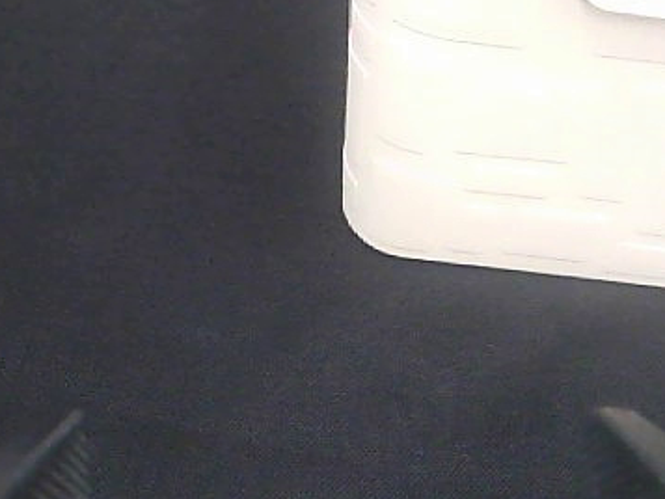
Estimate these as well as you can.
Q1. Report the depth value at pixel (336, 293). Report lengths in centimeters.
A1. Roughly 44.1 cm.

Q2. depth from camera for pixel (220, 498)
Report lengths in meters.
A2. Its depth is about 0.374 m.

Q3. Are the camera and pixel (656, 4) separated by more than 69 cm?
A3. No

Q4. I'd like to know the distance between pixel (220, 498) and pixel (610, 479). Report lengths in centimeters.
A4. It's about 28.2 cm.

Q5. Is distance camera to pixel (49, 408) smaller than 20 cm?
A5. No

